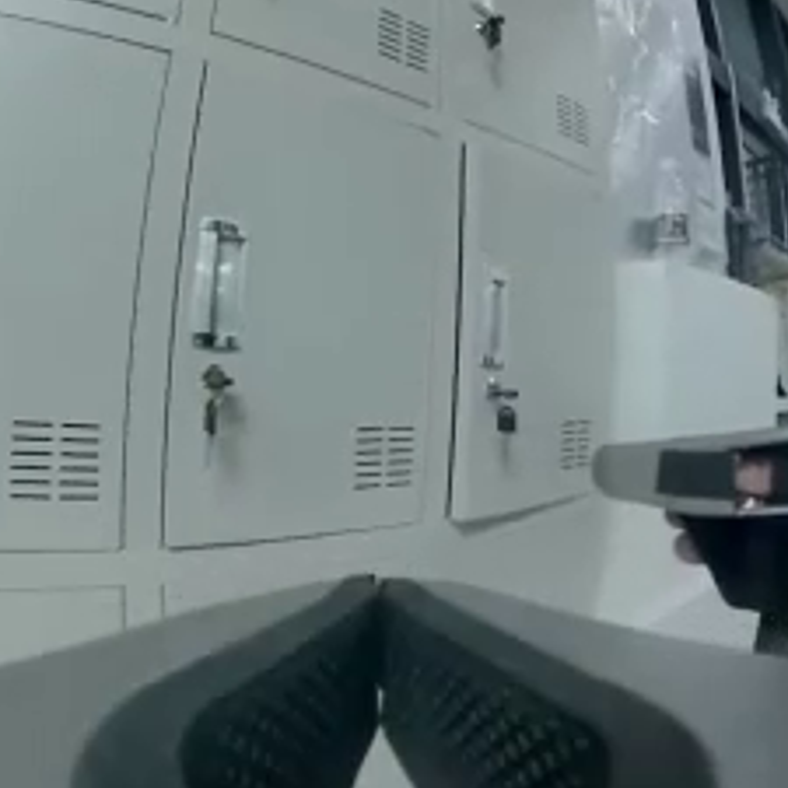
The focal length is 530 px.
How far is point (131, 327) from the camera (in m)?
0.394
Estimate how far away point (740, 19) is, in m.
3.458
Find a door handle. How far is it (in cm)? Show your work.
Position in the image: (218, 271)
Edges: (215, 348), (222, 218)
Size in the image = √((222 - 215)² + (348 - 218)²) = 130 px
Physical size ≈ 10.9 cm
Depth = focal length · physical size / size in the image = 530 · 10.9 / 130 = 44.4 cm
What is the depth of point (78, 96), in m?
0.377
